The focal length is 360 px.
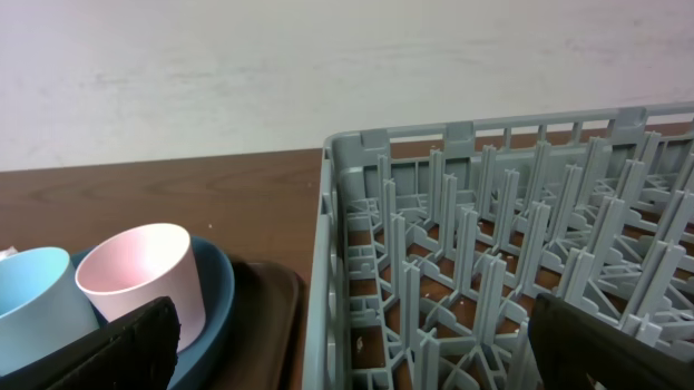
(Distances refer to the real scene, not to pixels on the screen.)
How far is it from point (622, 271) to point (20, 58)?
32.79 inches

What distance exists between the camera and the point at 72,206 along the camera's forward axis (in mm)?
517

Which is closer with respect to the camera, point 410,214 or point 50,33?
point 410,214

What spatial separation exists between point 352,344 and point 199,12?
0.50 metres

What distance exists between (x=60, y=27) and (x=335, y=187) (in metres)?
0.52

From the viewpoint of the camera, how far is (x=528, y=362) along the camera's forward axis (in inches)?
8.52

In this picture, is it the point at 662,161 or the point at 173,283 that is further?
the point at 662,161

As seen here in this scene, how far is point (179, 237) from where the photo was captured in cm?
27.4

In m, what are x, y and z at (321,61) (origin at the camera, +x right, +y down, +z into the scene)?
(-0.039, -0.202, 0.546)

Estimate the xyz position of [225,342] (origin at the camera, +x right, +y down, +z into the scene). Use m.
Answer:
(-0.091, 0.110, 0.269)

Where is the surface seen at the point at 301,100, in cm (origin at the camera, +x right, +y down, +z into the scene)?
(-7.3, -15.0, 57.5)

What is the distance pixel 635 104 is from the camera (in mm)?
571

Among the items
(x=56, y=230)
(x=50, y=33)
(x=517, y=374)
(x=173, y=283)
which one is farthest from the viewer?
(x=50, y=33)

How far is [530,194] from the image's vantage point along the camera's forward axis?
392 mm

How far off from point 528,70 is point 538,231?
0.36 meters

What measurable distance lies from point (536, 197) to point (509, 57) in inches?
10.12

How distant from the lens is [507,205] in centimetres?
33.9

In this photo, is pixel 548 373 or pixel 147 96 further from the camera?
pixel 147 96

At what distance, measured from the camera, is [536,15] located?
512mm

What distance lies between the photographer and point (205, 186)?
21.07 inches

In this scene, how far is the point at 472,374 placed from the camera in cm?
23.5

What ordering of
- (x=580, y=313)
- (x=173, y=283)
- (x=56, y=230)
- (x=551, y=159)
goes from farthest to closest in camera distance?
(x=56, y=230) > (x=551, y=159) > (x=173, y=283) > (x=580, y=313)

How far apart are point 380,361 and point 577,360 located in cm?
20.1
